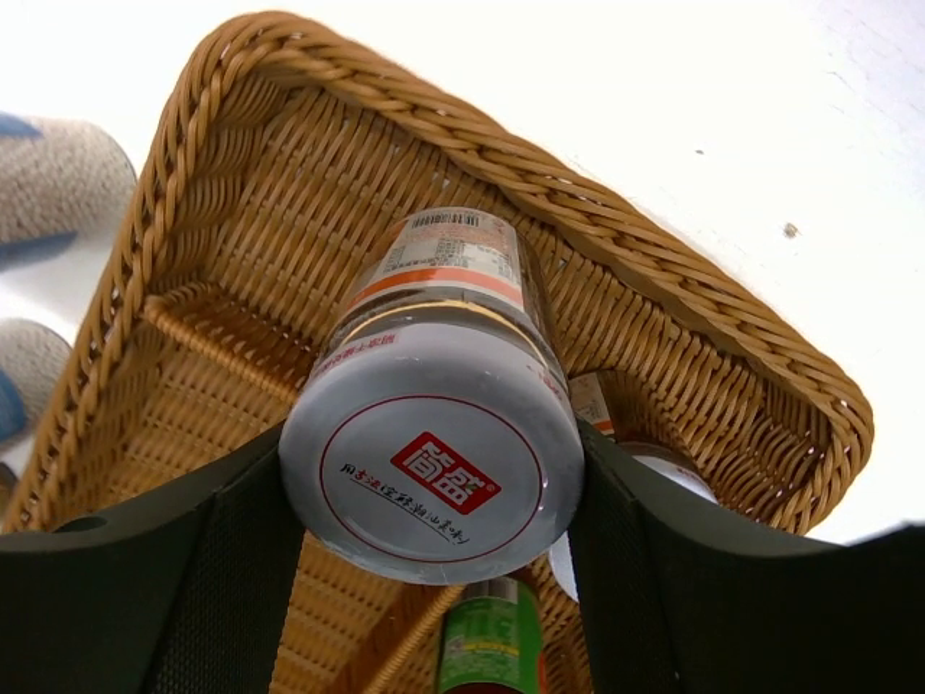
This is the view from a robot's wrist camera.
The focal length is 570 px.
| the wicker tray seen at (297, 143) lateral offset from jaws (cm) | 6.6 to the left |
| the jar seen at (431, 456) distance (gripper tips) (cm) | 3.8 |
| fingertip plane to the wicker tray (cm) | 14.1 |
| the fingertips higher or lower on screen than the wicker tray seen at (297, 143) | lower |
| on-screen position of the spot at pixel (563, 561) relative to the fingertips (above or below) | below |
